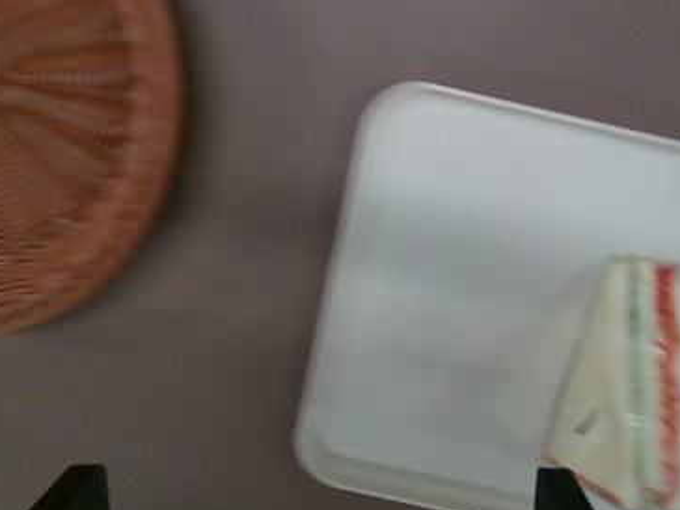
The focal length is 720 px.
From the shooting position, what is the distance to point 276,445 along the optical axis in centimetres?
48.6

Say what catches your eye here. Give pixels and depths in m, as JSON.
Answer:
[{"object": "sandwich", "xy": [634, 384], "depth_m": 0.422}]

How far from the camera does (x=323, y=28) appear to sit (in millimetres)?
415

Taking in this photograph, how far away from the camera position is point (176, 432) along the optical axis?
492 millimetres

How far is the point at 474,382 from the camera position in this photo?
1.501ft

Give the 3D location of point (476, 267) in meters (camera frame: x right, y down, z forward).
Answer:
(0.083, 0.007, 0.438)

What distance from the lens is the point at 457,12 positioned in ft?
1.327

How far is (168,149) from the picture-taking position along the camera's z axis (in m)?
0.386

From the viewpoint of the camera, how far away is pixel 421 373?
45.9 centimetres

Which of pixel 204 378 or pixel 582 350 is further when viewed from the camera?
pixel 204 378

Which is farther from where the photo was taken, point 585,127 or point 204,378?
point 204,378

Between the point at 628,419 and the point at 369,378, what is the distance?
159 millimetres

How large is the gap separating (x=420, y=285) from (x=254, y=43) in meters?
0.175

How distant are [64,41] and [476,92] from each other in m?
0.238

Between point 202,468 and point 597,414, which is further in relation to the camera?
point 202,468

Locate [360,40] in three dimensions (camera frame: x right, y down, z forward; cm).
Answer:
(1.2, -12.4, 41.4)

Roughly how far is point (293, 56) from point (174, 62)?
7.6 centimetres

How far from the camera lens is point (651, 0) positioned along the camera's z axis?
0.391m
